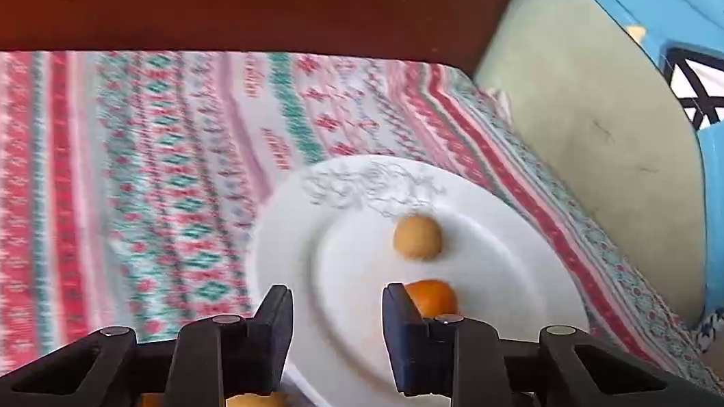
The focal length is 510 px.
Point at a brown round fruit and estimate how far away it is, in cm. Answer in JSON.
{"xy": [416, 238], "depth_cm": 29.6}
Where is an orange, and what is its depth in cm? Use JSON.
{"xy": [435, 299], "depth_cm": 25.4}
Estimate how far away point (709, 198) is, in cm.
31.4
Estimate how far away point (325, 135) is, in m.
0.376
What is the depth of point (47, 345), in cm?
19.6
